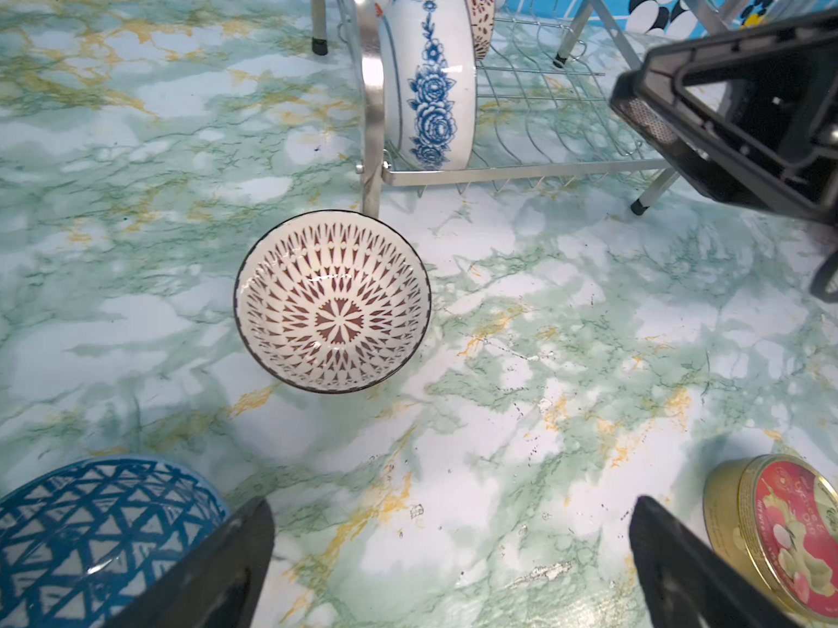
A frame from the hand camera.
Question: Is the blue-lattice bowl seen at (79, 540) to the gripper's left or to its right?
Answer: left

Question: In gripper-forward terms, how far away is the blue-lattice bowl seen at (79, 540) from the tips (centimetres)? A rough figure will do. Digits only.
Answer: 5

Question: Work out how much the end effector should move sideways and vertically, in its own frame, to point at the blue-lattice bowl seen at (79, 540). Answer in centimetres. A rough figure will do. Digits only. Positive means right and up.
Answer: -18, -9

